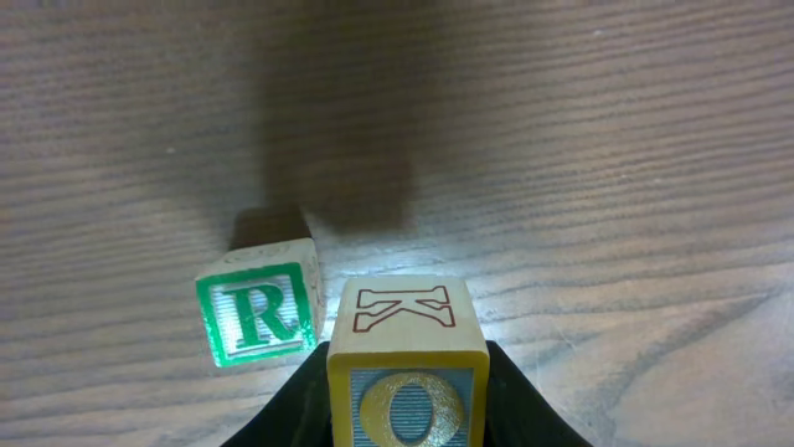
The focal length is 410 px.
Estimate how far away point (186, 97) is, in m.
0.130
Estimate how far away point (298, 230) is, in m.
0.142
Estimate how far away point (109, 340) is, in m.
0.142
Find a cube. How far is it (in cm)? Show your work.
Pixel: (410, 361)
Endpoints: (328, 361), (489, 360)
Apparent span = √((489 - 328)² + (361 - 360)²) = 161 px
Real span ≈ 2.9 cm
Distance = focal length × real span / apparent span = 410 × 2.9 / 161 = 7.4 cm
